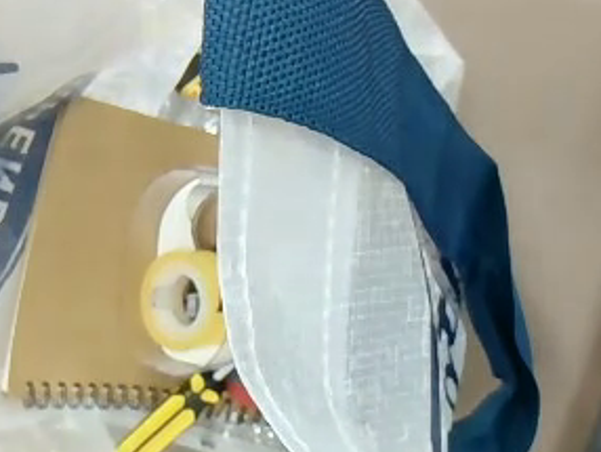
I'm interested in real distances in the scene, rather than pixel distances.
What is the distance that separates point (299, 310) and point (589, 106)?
1.053ft

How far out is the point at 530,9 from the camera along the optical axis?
1.282 feet

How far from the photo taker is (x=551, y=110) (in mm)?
386

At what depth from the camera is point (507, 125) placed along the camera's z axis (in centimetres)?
38.6

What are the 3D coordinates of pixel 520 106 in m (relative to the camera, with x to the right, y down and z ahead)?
(0.115, -0.065, 0.386)

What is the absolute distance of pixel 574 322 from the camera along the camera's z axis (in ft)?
1.238

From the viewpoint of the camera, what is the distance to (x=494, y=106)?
1.269ft

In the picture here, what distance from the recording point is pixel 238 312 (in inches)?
4.34

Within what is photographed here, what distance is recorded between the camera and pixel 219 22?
10.2cm

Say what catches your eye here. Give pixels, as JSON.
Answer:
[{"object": "brown spiral notebook", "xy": [89, 268]}]

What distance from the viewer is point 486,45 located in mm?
389

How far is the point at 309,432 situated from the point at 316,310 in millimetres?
19

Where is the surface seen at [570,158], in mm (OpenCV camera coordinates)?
(142, -38, 383)

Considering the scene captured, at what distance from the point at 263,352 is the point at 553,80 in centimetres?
32.4
